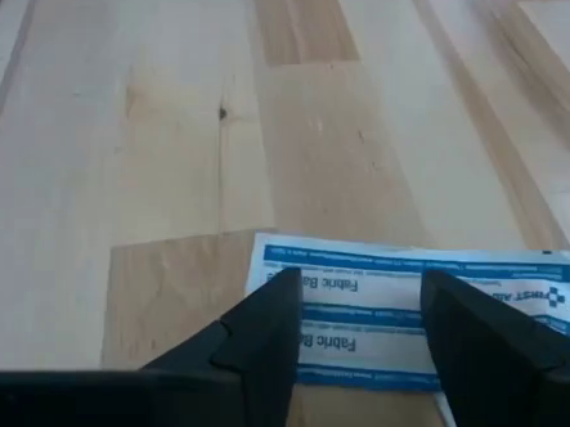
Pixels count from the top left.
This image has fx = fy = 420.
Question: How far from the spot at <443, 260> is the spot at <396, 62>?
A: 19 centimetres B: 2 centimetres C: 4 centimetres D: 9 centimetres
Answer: D

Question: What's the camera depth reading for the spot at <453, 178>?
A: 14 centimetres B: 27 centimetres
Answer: A

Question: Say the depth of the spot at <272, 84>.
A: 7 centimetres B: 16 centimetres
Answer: B

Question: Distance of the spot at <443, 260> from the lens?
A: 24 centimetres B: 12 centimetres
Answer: B

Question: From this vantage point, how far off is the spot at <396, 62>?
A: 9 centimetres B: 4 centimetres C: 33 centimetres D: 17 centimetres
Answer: D

